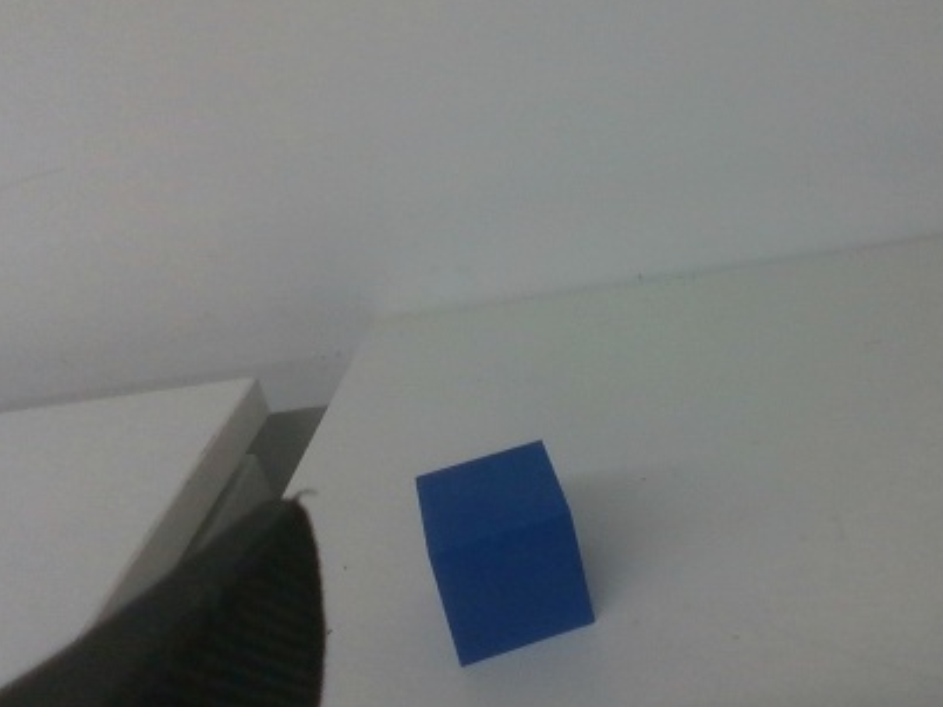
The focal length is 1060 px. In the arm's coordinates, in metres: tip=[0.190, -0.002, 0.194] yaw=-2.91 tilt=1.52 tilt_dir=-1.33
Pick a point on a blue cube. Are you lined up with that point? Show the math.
Blue cube: pixel (504, 548)
Going straight down, the gripper lands: below the picture
Gap right in the picture ≈ -0.062 m
Gap up in the picture ≈ 0.193 m
Picture right, in the arm's axes = (cos(yaw), sin(yaw)) = (cos(-2.91), sin(-2.91)) = (-0.973, -0.230)
Picture up, in the arm's axes = (-sin(yaw), cos(yaw)) = (0.230, -0.973)
Move = gap right · picture right + gap up · picture up = -0.062 · (-0.973, -0.230) + 0.193 · (0.230, -0.973) = (0.105, -0.174) m
Goal = tip + move = (0.190, -0.002) + (0.105, -0.174) = (0.295, -0.176) m
Length of the move = √(0.105² + (-0.174)²) = 0.203 m
Lined up (within 0.02 m)? 0.203 ≥ 0.02, so no
